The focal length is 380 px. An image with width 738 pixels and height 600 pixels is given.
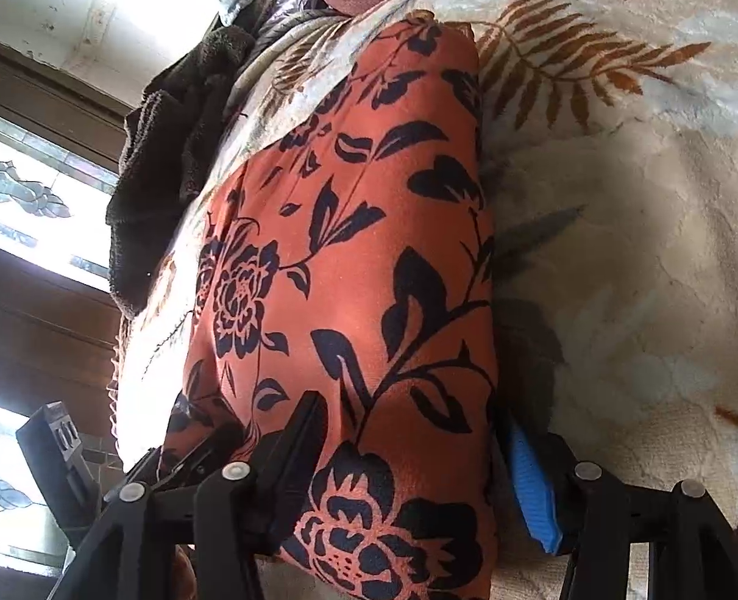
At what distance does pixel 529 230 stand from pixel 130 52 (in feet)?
3.851

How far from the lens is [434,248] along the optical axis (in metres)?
0.111

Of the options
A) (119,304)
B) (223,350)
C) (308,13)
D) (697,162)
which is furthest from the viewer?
(119,304)

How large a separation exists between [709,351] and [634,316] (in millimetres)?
30

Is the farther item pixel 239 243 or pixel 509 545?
pixel 239 243

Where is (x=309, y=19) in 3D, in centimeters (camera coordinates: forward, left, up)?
(46.1, 10.4, 43.1)

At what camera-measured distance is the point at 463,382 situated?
0.333ft

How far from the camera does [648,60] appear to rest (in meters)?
0.118

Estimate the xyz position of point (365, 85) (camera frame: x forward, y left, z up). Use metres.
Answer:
(0.167, 0.004, 0.107)

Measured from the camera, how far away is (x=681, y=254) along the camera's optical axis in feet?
0.313

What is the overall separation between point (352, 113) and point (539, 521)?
0.584ft

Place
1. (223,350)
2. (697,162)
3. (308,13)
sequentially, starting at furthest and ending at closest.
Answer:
1. (308,13)
2. (223,350)
3. (697,162)

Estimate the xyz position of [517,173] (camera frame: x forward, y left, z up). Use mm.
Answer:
(157, -67, 58)

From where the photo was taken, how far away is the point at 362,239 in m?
0.125

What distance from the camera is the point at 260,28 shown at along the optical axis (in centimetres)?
50.8

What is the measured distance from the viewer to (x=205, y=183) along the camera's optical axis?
51.6 cm

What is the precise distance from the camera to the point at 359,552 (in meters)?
0.097

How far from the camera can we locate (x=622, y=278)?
0.111 meters

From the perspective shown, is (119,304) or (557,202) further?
(119,304)

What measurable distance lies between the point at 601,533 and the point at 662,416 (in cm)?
6.1

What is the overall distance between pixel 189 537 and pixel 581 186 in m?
0.176

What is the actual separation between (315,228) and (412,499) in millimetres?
110
